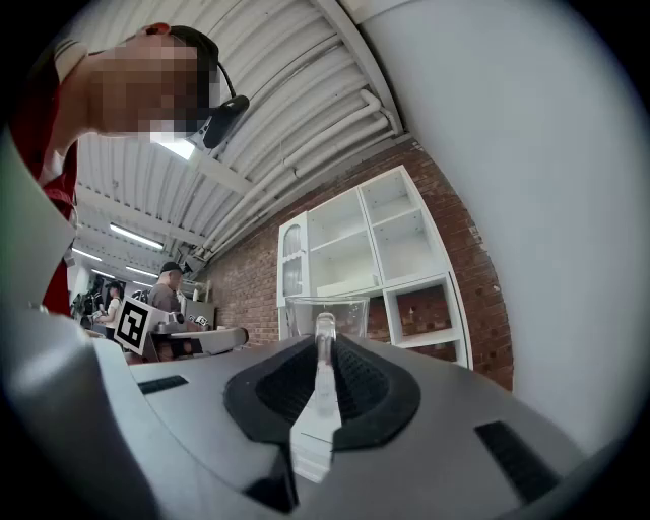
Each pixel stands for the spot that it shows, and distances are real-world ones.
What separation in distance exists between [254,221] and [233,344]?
2197 mm

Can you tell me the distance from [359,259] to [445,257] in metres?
0.56

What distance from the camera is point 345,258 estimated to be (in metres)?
1.10

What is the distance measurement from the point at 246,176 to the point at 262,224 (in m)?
0.73

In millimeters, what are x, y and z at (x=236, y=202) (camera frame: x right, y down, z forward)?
(-1452, -896, 2170)

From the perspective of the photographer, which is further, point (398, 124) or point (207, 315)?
point (207, 315)

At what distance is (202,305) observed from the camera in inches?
86.16

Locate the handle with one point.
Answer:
(323, 334)

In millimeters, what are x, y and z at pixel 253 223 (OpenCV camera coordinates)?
(-1126, -530, 2193)

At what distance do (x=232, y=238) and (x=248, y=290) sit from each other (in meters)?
1.04

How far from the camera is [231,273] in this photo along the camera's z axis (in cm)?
236.3

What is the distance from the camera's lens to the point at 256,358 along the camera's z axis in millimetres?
65

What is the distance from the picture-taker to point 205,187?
1.80m

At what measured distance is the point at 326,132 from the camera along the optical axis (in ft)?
3.54

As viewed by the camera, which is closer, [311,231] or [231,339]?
[231,339]

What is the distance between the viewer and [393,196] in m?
0.96

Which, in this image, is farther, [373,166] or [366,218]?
[373,166]

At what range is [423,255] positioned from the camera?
806 millimetres
